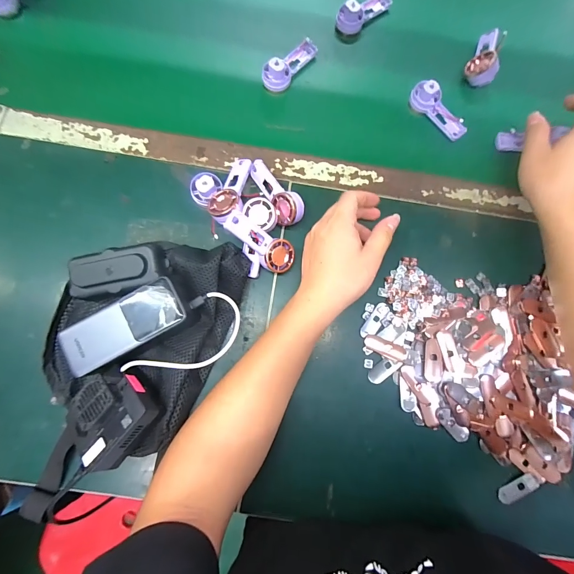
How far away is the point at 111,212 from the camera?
0.397 meters

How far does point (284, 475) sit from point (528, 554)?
0.227 metres

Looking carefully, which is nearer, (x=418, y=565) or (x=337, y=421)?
(x=418, y=565)

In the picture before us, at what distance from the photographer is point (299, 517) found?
347 millimetres

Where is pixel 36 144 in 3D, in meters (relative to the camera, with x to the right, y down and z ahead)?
(-0.326, -0.186, 0.400)

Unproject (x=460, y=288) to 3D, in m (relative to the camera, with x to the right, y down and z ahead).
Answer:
(0.222, 0.002, 0.394)

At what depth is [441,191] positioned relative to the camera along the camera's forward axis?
0.414 meters

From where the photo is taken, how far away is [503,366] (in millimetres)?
368

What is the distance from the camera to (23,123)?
0.411 metres

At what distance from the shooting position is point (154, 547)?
0.748 feet

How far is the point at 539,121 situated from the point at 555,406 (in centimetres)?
34.5

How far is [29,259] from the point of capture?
38.0cm

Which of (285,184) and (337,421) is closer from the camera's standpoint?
(337,421)

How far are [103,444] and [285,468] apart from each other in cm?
19.5

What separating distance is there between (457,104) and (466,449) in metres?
0.468

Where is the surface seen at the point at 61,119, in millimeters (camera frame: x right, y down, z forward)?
(-305, -227, 415)

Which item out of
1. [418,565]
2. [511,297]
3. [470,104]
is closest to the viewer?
[418,565]

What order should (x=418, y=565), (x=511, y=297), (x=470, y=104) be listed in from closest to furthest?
(x=418, y=565), (x=511, y=297), (x=470, y=104)

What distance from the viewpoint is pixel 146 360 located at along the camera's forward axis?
0.339 meters

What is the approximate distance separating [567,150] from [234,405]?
435 mm

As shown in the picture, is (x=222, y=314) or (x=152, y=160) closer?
(x=222, y=314)

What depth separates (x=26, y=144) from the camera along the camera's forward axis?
0.400m

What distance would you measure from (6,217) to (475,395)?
60.7 cm
